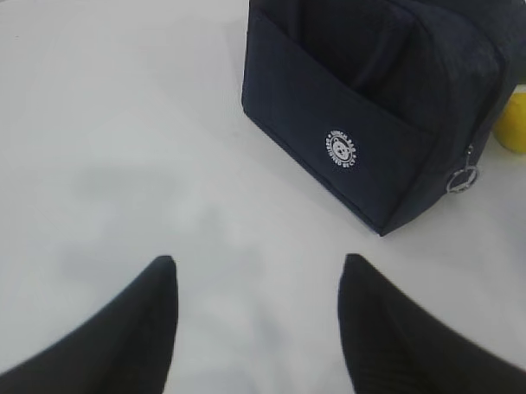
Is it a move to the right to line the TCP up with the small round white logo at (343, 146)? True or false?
True.
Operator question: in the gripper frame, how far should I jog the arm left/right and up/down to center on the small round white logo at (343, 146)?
Right by 3.0 inches, down by 1.4 inches.
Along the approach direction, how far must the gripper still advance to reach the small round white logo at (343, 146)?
9.5 inches.
